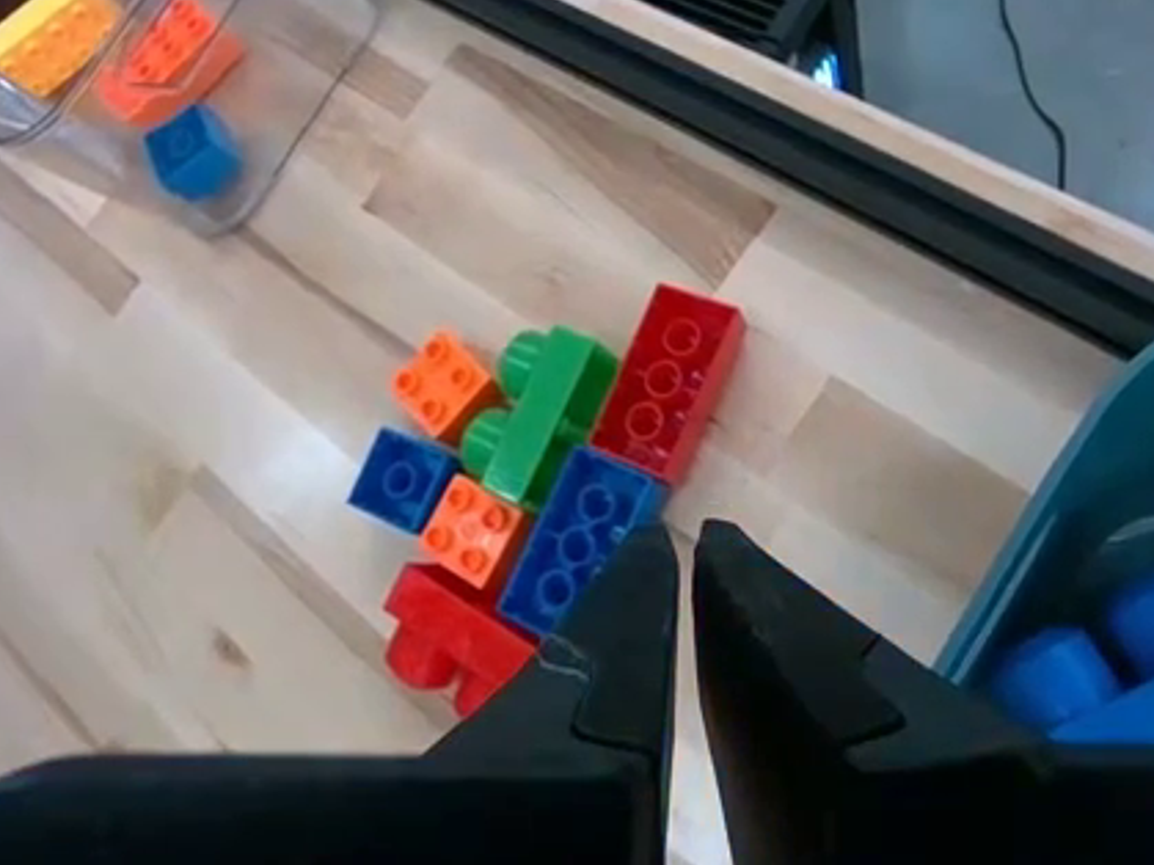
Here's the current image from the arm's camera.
Q1. Which direction, right or left as seen by the camera, moves the chunky blue block at (191, 147) horizontally farther from the green block at (557, 367)?
A1. left

Q2. For an arm entering from the right edge of the camera's view, which of the chunky blue block at (191, 147) or the green block at (557, 367) is first in line?
A2. the green block

